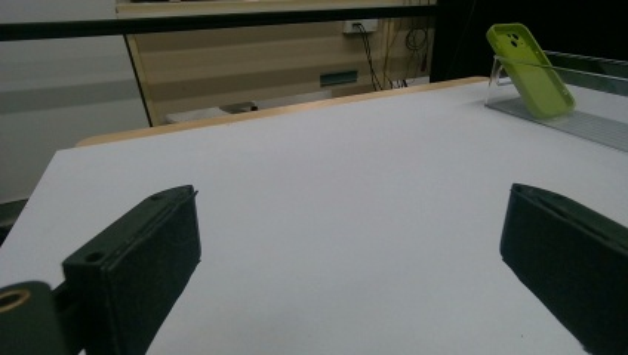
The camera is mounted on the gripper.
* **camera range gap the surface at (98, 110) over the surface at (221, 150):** 88 cm
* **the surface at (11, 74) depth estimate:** 109 cm
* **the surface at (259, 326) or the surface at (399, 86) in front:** The surface at (259, 326)
